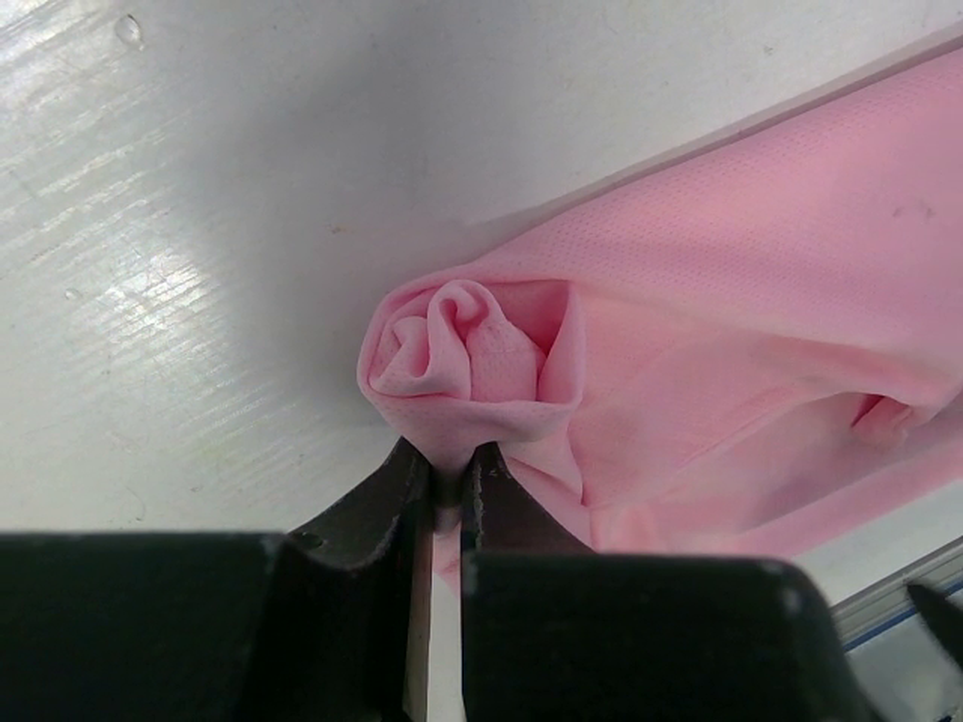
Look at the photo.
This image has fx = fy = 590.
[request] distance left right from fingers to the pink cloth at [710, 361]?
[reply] About 0.072 m to the right, I think.
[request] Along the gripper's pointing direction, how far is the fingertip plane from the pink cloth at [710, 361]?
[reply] I'd say 0.028 m.
